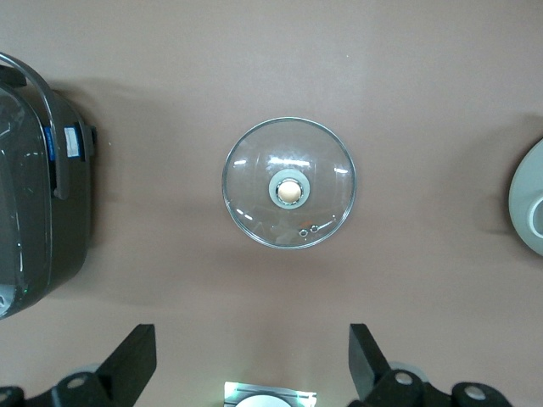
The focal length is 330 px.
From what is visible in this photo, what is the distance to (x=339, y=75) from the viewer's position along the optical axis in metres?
0.546

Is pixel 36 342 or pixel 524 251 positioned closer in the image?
pixel 524 251

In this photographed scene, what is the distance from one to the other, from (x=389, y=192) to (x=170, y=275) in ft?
1.446

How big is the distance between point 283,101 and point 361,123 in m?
0.139

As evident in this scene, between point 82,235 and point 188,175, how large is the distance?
0.204m

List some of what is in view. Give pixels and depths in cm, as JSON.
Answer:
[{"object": "big black cooker", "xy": [34, 213], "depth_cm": 44.2}]

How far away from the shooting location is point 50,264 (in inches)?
18.95

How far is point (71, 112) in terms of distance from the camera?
0.508 m

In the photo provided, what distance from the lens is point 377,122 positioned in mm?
560

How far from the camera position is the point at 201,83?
0.556m

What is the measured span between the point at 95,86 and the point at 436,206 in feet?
2.086

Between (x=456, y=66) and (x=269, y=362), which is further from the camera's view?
(x=269, y=362)

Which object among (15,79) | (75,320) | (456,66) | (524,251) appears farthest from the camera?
(75,320)

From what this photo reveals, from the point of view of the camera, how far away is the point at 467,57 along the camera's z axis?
0.532 meters

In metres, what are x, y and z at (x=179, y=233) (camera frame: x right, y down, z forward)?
(-0.178, 0.050, 0.618)

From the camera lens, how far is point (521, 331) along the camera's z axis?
63.7 centimetres

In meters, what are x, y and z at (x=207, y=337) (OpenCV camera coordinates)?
(-0.135, 0.264, 0.665)

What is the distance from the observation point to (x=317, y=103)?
557 millimetres
